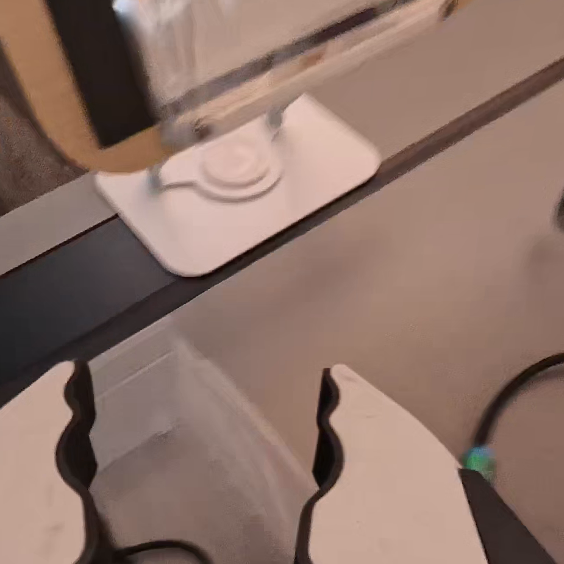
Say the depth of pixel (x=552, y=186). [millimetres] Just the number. 500
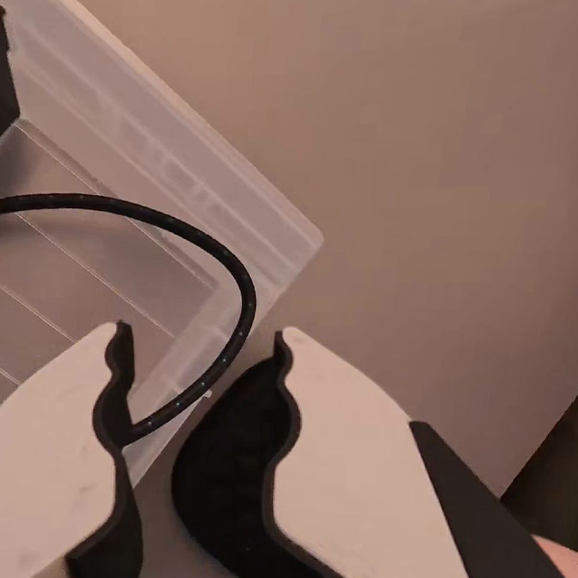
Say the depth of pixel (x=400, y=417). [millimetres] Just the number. 96
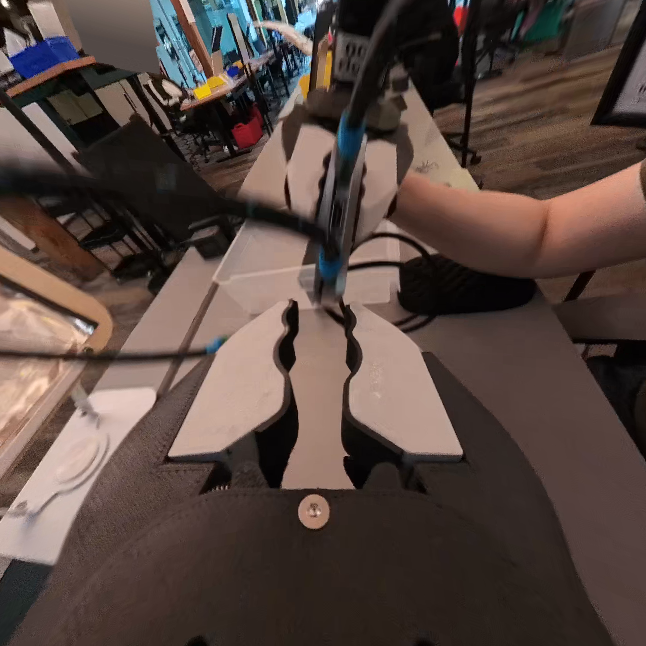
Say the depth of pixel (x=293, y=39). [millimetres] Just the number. 1661
